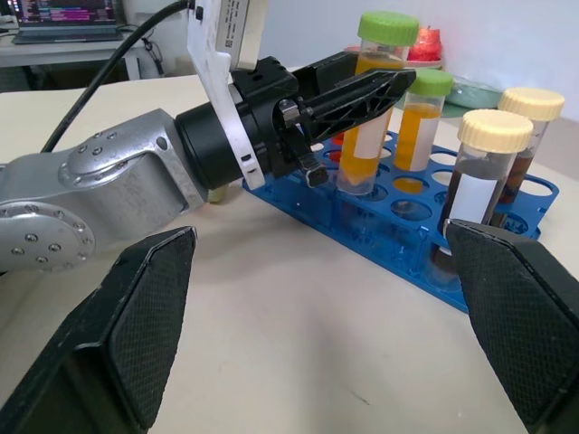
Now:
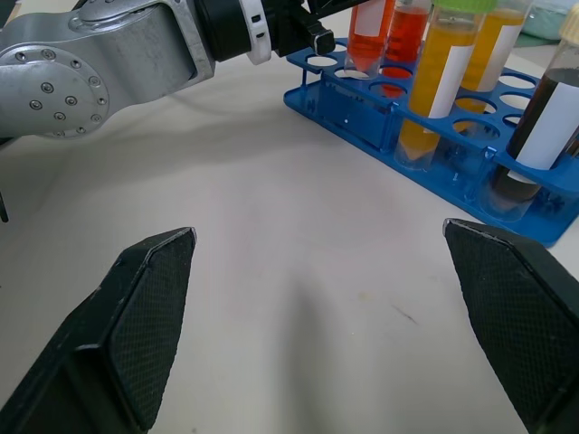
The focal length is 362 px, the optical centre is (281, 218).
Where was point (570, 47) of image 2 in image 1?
[469, 147]
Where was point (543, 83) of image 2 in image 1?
[454, 173]
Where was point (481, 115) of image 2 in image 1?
[416, 194]
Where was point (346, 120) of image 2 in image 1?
[298, 203]
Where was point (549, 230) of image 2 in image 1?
hidden
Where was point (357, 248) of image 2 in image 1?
[313, 331]
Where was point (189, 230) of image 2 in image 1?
on the gripper
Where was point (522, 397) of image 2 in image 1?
on the gripper
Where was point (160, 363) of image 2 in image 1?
on the gripper
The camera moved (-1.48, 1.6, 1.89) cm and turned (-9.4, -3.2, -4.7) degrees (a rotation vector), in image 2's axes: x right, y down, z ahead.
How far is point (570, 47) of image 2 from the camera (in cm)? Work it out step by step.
Match in image 1: (469, 147)
Lens distortion: small
Without the rotation = (469, 147) rotated by (9.4, 3.2, 4.7) degrees = (513, 97)
Parallax in x = 513 - 570 = -57 px
Pixels from centre = 513 - 281 = 232 px
Depth = (focal length · move right - pixels from centre · move ahead) / parallax = (362 · (-1.48) - 232 · 1.89) / (-57) = (-535.76 - 438.48) / (-57) = -974.24 / (-57) = 17.1 cm
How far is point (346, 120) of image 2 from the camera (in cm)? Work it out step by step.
Match in image 1: (298, 203)
Lens distortion: small
Without the rotation = (298, 203) rotated by (9.4, 3.2, 4.7) degrees = (323, 145)
Parallax in y = 145 - 120 = 25 px
Pixels from centre = 145 - 218 = -73 px
Depth = (focal length · move down - pixels from centre · move ahead) / parallax = (362 · 1.6 - (-73) · 1.89) / 25 = (579.2 - (-137.97)) / 25 = 717.17 / 25 = 28.7 cm
